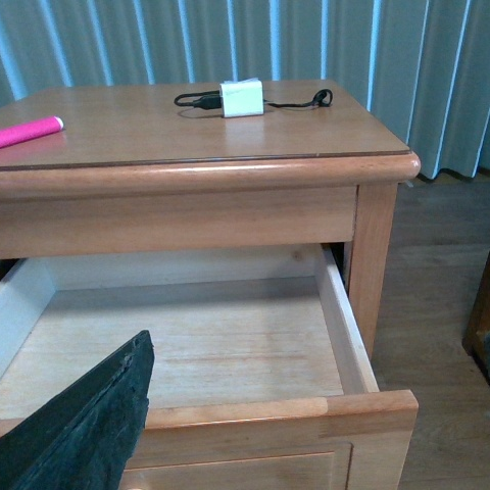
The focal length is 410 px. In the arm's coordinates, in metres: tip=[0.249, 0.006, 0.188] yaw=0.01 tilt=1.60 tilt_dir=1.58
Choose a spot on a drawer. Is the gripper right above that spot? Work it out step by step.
Drawer: pixel (291, 429)
Spot straight below the gripper: below the picture
Error right in the picture ~ -0.006 m
Error up in the picture ~ 0.086 m
Picture right, in the arm's axes = (cos(yaw), sin(yaw)) = (cos(0.01), sin(0.01)) = (1.000, 0.010)
Picture up, in the arm's axes = (-sin(yaw), cos(yaw)) = (-0.010, 1.000)
Move = error right * picture right + error up * picture up = -0.006 * (1.000, 0.010) + 0.086 * (-0.010, 1.000) = (-0.007, 0.086) m
New position = tip + move = (0.249, 0.006) + (-0.007, 0.086) = (0.242, 0.092) m
Length of the move = sqrt((-0.007)**2 + 0.086**2) = 0.086 m
Lined up (within 0.02 m)? 0.086 >= 0.02, so no
